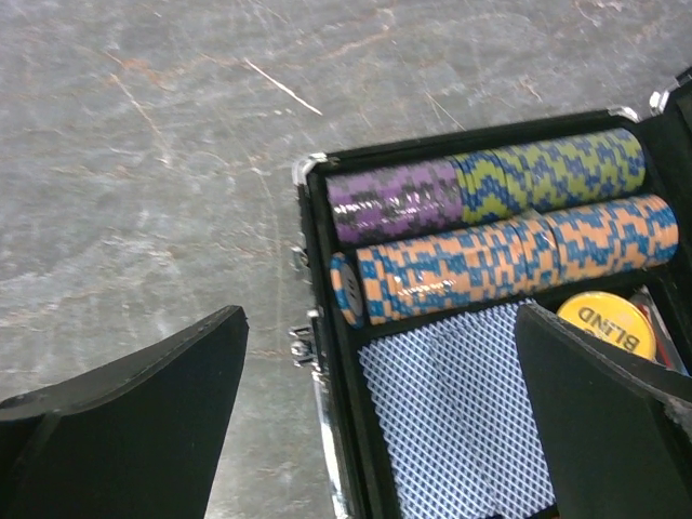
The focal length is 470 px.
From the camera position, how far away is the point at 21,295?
0.28 meters

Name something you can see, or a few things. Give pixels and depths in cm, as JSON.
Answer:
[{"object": "yellow button", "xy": [609, 320], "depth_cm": 23.3}, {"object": "blue-patterned deck", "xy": [458, 411], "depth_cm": 22.0}]

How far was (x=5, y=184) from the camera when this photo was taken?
0.993ft

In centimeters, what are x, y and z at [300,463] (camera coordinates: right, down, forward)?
(-2.3, 10.5, 24.2)

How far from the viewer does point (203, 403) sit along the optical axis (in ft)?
0.38

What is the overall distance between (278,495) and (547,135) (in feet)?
0.80

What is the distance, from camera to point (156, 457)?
94 millimetres

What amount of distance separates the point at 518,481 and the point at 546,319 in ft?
0.42

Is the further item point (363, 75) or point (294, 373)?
point (363, 75)

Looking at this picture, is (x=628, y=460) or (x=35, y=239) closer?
(x=628, y=460)

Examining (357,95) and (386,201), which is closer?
(386,201)

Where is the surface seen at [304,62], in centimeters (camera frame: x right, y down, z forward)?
(-2.8, -13.7, 32.6)

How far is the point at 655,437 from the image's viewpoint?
0.07 meters

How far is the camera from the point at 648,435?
0.233 ft

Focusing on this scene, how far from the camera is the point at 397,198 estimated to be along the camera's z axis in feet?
0.78

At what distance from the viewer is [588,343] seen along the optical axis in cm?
10.2

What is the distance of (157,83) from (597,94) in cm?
30.2

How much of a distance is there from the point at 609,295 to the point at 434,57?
0.20 m
